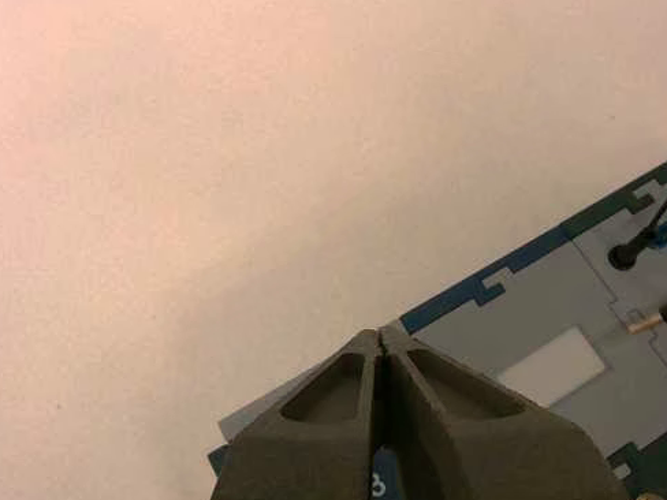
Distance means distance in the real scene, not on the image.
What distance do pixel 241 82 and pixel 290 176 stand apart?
0.291 ft

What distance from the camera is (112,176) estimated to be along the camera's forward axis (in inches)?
16.46

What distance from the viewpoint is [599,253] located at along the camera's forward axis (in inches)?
11.97

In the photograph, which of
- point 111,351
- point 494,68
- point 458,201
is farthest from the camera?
point 494,68

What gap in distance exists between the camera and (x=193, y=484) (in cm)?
34.8

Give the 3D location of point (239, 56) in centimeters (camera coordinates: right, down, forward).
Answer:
(-7.1, -14.8, 45.4)

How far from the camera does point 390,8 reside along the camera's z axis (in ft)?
1.54

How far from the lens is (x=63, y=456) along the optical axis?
353 mm

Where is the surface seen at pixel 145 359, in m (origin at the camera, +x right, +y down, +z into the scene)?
(-0.118, 0.069, 0.373)

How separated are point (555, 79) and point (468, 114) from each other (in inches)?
2.97

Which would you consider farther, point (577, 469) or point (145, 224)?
point (145, 224)

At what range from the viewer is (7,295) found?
1.272 feet

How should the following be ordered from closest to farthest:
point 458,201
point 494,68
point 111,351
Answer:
point 111,351 < point 458,201 < point 494,68

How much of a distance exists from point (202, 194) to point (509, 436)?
0.36 metres

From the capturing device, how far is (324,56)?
1.488 feet

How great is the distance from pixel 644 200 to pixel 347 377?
271 mm

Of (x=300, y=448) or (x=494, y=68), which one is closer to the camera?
(x=300, y=448)

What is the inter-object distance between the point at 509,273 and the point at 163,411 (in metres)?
0.22

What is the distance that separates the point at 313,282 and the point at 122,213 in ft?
0.46

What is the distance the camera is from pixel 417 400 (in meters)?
0.10

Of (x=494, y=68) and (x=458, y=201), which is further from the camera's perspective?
(x=494, y=68)

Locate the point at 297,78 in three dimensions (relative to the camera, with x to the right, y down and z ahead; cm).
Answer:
(-2.7, -12.9, 44.7)

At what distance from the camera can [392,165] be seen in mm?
420
